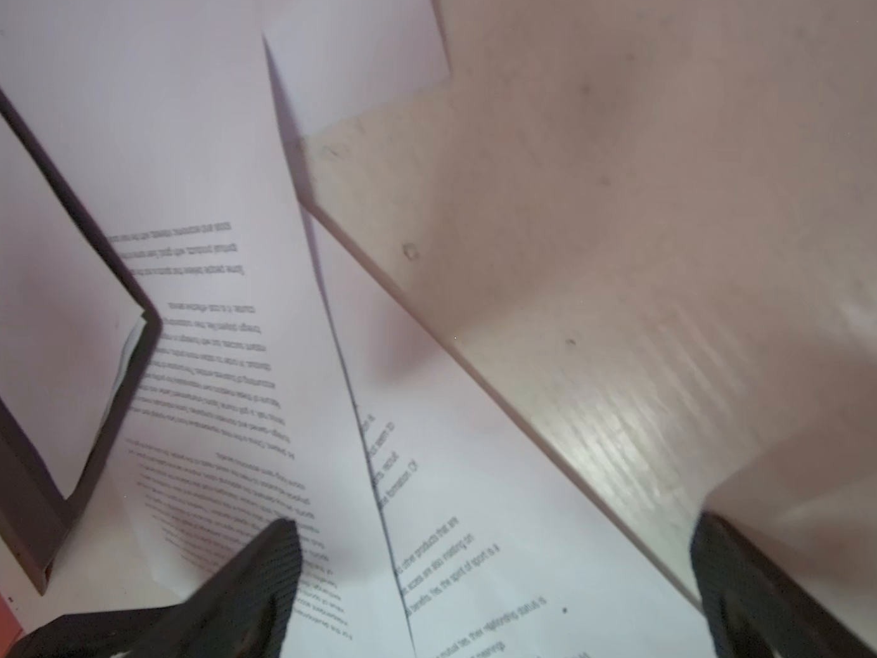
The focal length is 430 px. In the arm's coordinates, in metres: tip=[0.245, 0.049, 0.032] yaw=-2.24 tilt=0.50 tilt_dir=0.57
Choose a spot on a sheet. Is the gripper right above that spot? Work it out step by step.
Sheet: pixel (533, 594)
Going straight down, the gripper lands at: (524, 482)
Error right in the image ≈ 0.003 m
Error up in the image ≈ -0.036 m
Image right, in the arm's axes = (cos(yaw), sin(yaw)) = (cos(-2.24), sin(-2.24)) = (-0.620, -0.784)
Image up, in the arm's axes = (-sin(yaw), cos(yaw)) = (0.784, -0.620)
Move = error right × image right + error up × image up = 0.003 × (-0.620, -0.784) + (-0.036) × (0.784, -0.620) = (-0.030, 0.020) m
Target = tip + move = (0.245, 0.049) + (-0.030, 0.020) = (0.215, 0.069) m
Length of the move = √((-0.030)² + 0.020²) = 0.036 m
Lined up (within 0.02 m)? 0.036 ≥ 0.02, so no
